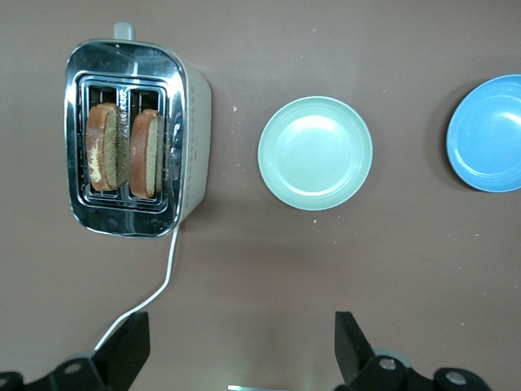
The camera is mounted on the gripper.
**Question:** lateral/vertical alignment correction for the slice seen at (145, 136)
**Answer:** Left: 0.124 m and up: 0.116 m.

**Question:** What is the projected distance from the fingertips to the mint-green plate seen at (315, 146) along the approach direction?
**Answer:** 0.411 m.

**Question:** Is the mint-green plate seen at (315, 146) found on the right side of the jaws from the camera's view?
**Answer:** Yes.

